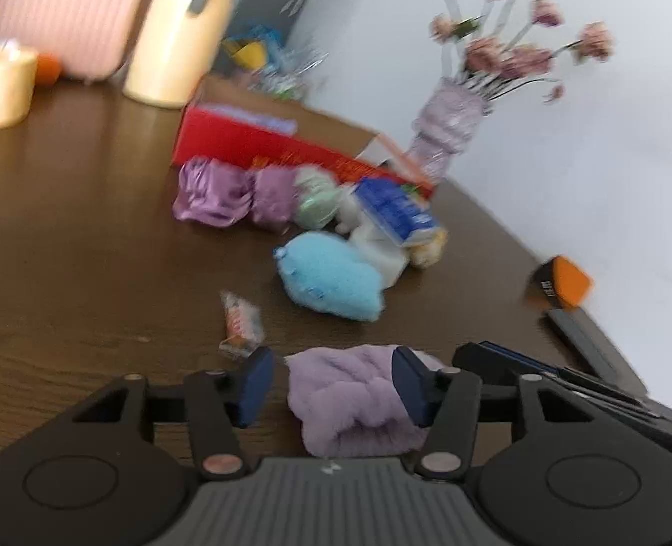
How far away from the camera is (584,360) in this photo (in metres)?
0.421

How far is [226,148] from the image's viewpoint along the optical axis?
36.7 centimetres

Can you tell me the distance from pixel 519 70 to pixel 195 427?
0.788m

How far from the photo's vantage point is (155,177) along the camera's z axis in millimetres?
331

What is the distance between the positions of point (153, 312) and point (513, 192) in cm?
87.0

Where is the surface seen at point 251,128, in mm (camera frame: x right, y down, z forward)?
(-87, -148, 358)

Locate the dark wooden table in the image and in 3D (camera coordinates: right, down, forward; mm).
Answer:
(61,254), at (-185, -11, 203)

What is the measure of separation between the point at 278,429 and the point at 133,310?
111 millimetres

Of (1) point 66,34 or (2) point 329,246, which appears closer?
(2) point 329,246

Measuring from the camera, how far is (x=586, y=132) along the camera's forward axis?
0.660 m

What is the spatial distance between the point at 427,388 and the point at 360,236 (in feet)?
0.842

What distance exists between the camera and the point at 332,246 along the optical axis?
29.2cm

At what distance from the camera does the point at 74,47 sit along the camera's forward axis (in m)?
0.407

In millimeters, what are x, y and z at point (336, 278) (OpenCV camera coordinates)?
(0, 4, 272)

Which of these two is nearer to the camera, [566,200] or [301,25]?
[566,200]

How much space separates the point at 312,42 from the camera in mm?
2193

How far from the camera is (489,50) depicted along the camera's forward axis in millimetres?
533

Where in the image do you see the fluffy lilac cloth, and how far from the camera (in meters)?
[352, 400], 0.166 meters
